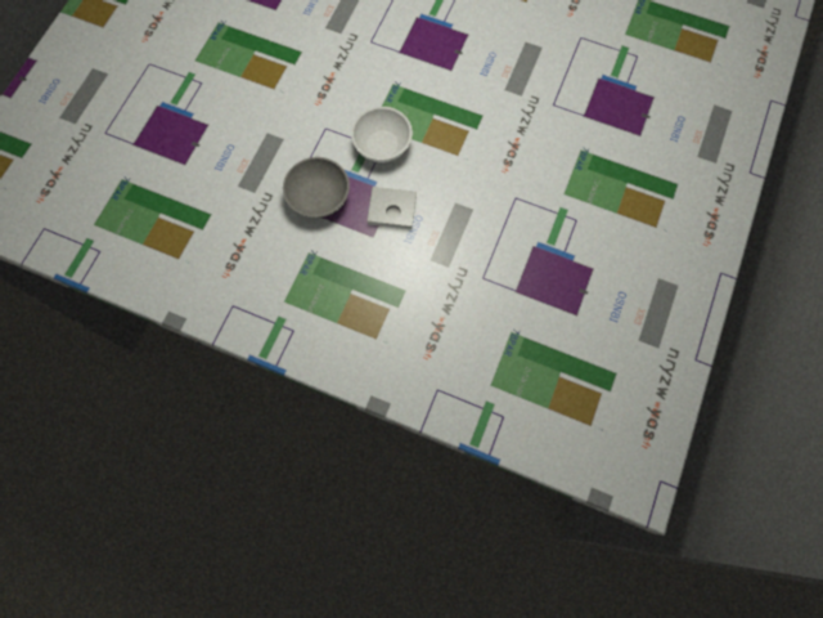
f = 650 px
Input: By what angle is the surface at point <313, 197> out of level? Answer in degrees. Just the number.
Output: 0
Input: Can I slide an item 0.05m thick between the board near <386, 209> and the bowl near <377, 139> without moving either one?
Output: no
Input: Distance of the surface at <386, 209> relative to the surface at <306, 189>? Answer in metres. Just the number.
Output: 0.12
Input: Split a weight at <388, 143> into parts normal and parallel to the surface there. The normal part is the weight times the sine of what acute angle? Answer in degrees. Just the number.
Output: 90
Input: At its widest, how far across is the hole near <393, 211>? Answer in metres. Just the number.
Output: 0.02
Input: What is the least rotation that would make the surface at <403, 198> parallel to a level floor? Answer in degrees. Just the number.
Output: 1
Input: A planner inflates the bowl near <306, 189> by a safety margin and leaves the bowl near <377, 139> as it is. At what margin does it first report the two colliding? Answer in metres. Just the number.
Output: 0.03
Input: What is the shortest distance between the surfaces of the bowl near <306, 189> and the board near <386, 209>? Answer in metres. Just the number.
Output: 0.03
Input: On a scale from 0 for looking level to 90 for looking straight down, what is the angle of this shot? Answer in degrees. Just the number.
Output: 72
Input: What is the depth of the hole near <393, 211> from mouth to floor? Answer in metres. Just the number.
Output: 0.01
